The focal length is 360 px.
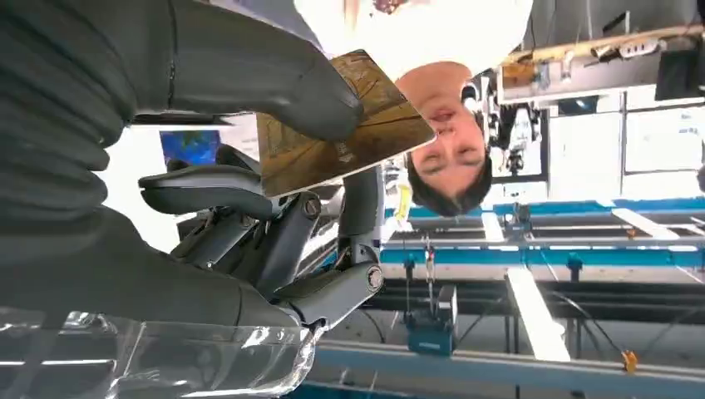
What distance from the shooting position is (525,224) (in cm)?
422.0

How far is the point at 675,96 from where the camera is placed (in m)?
2.160

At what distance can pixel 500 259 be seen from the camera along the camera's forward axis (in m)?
4.550

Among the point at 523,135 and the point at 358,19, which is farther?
the point at 523,135

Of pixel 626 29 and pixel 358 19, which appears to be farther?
pixel 626 29

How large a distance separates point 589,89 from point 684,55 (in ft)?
1.595

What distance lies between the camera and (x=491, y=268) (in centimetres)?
452.2

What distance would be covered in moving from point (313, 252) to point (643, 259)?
163.13 inches

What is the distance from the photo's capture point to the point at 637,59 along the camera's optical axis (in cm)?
222.0

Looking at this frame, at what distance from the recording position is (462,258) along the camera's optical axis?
4.638 meters

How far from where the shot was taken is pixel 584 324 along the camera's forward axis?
331.7 cm

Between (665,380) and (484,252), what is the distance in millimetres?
2681

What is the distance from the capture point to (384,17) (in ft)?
2.231

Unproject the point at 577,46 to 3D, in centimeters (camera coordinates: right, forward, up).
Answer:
(133.9, 212.2, 93.1)

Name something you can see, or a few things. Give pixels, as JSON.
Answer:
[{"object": "golden-brown patterned flat card", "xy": [375, 143]}]

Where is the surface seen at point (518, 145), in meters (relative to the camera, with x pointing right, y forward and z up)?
(1.884, 4.074, 0.641)

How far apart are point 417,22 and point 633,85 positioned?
2374mm
